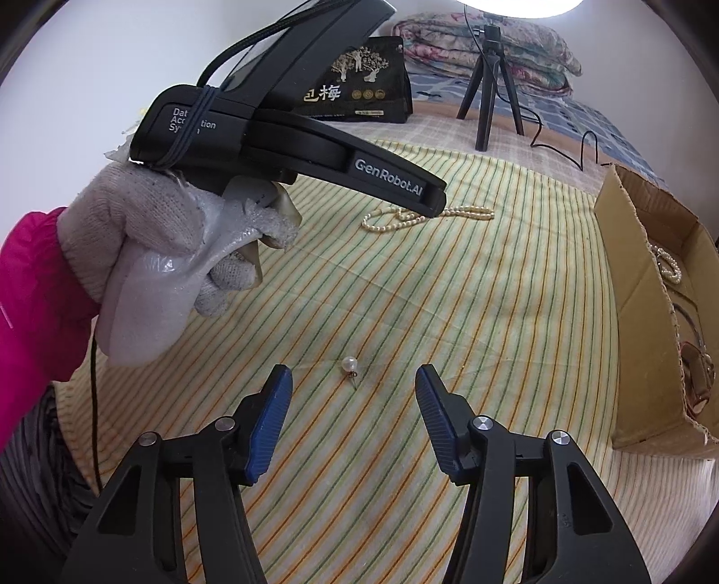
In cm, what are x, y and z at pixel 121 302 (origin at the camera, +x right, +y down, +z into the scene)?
(-10.5, 0.2, 9.2)

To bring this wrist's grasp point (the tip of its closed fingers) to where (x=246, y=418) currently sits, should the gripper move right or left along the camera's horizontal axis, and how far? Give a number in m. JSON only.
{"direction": "left", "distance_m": 0.036}

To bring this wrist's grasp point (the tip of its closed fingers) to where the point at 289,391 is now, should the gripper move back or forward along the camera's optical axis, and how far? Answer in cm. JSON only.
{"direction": "back", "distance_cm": 1.8}

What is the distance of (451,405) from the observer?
3.40 inches

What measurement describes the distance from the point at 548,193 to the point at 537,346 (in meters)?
0.190

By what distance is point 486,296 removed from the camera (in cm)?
16.5

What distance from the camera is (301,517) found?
4.06 inches

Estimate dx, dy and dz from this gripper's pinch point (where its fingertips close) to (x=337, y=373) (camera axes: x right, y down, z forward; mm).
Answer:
(-10, 4, 20)

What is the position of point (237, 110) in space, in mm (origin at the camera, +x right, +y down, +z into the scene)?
(-38, -62, 69)

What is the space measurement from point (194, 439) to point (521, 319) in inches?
7.02

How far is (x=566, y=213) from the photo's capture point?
205 mm

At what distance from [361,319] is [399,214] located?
10.2 centimetres

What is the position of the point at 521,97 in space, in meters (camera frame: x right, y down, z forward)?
(0.559, -0.669, 0.608)

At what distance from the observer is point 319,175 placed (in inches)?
3.55

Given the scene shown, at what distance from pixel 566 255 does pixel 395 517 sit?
0.220 meters

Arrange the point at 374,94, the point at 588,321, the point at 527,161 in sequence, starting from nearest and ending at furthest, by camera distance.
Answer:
1. the point at 588,321
2. the point at 527,161
3. the point at 374,94

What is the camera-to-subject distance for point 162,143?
0.060m

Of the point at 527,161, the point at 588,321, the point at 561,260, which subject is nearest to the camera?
the point at 588,321

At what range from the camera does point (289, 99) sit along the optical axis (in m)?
0.078

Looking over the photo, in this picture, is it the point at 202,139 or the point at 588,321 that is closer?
the point at 202,139

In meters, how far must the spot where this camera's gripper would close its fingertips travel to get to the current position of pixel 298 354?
0.045

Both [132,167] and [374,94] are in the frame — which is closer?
[132,167]

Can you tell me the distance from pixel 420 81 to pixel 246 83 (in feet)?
3.033

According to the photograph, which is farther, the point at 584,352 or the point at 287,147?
the point at 584,352

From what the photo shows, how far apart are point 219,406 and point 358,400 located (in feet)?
0.275

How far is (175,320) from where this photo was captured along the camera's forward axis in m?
0.111

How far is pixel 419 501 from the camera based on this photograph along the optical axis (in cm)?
10.3
